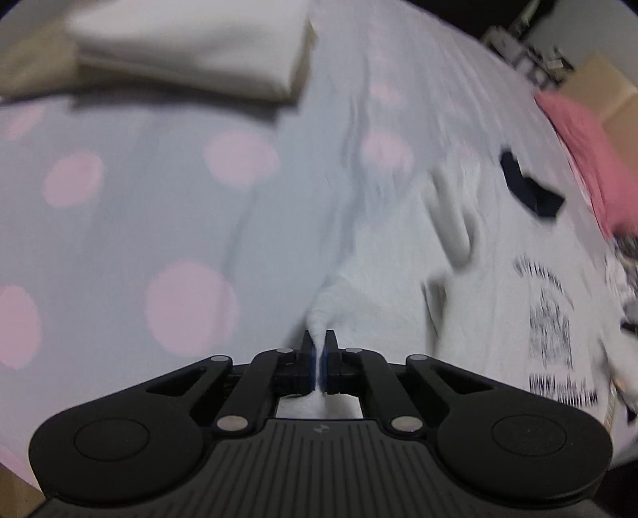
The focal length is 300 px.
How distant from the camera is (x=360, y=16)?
60.2 cm

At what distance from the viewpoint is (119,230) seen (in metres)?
0.208

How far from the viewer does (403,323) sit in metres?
0.248

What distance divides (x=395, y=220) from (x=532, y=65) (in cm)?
188.1

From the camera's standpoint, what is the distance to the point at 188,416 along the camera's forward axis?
0.060 m

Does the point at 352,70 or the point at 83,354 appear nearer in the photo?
the point at 83,354

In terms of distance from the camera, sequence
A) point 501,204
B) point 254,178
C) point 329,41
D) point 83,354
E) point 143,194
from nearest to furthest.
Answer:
point 83,354, point 143,194, point 254,178, point 501,204, point 329,41

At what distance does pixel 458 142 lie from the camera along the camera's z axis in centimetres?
44.6

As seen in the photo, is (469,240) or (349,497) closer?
(349,497)

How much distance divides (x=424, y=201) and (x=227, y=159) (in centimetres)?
21.6

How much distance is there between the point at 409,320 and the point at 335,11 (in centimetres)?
78.6

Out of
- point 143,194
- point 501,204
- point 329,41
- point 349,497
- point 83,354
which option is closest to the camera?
point 349,497

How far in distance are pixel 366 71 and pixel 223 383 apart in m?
0.529

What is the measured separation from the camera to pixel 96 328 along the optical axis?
17.8 centimetres

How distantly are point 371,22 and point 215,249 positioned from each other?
0.775 m

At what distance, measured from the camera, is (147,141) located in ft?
0.806

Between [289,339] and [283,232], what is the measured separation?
0.305 feet

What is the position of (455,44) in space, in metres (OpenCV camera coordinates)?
(0.507, -0.844, 0.821)

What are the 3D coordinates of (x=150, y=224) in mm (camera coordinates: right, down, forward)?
(-147, -34, 220)

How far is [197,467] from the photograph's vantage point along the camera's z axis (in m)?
0.046

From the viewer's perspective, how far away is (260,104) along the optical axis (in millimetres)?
311

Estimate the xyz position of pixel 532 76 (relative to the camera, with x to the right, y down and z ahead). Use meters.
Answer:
(1.291, -1.155, 1.201)

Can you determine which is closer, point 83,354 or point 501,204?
point 83,354
